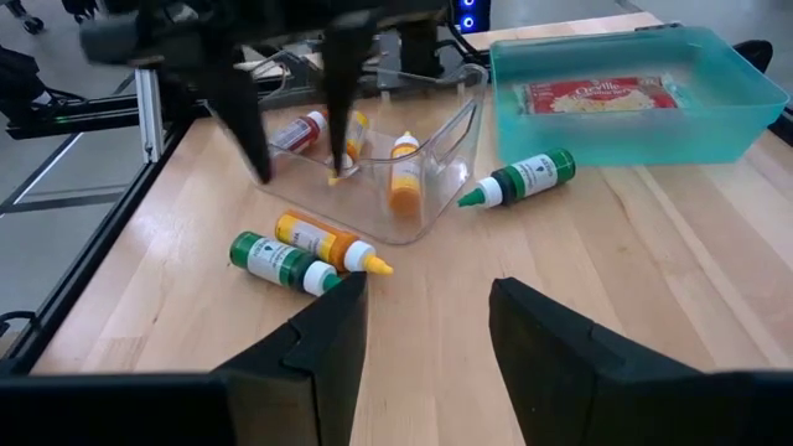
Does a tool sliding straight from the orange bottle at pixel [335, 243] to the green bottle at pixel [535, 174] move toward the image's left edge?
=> No.
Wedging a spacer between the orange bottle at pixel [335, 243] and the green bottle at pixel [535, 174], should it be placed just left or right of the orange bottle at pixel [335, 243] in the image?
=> Right.
